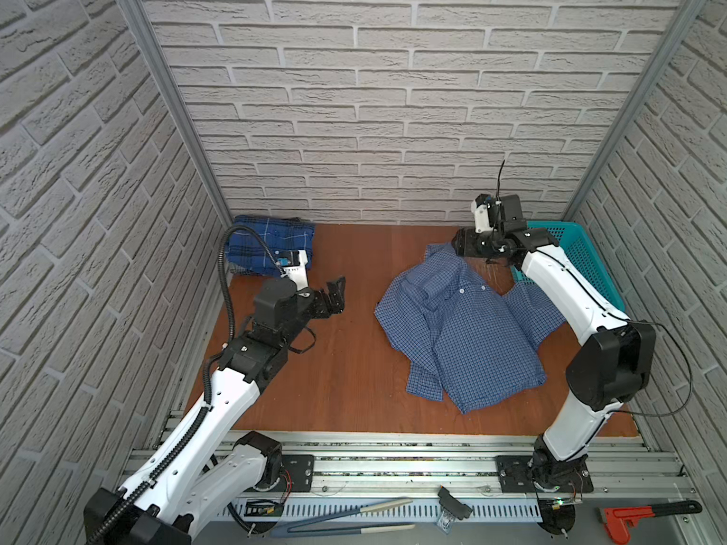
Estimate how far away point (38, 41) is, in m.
0.55
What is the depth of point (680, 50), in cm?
79.1
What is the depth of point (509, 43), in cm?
81.8
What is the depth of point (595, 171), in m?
1.07
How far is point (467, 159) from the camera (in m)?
1.08
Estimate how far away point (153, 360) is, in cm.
84.8
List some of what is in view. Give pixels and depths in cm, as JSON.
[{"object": "small black clip tool", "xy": [452, 508], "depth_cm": 70.7}, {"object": "black round foot disc", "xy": [557, 521], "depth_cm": 71.4}, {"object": "long blue-handled tongs", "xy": [286, 531], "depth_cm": 67.7}, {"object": "red pipe wrench", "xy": [616, 520], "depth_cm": 69.3}]
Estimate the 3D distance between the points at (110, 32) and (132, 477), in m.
0.83
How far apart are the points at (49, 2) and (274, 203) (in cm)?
69.1
